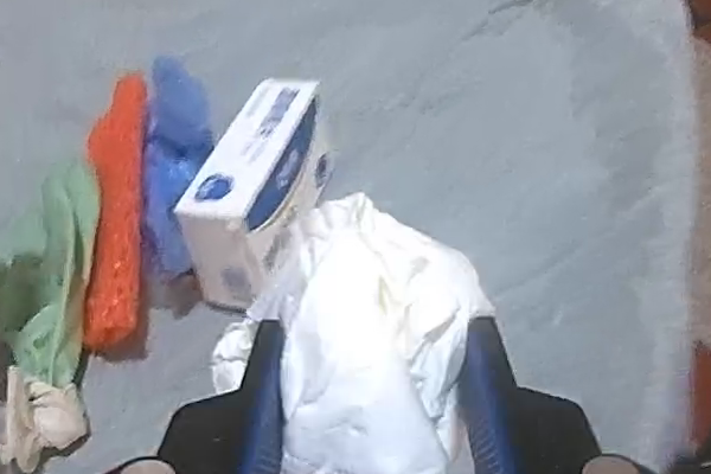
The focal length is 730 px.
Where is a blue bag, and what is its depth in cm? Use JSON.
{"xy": [177, 129], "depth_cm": 31.6}
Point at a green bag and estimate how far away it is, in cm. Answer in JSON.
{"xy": [49, 271], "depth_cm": 30.4}
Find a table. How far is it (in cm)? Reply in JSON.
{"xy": [493, 82], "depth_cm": 44.0}
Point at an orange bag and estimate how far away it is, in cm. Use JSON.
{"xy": [117, 212], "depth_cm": 31.1}
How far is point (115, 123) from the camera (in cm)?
34.0
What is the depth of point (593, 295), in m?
0.29
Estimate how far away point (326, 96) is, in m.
0.45
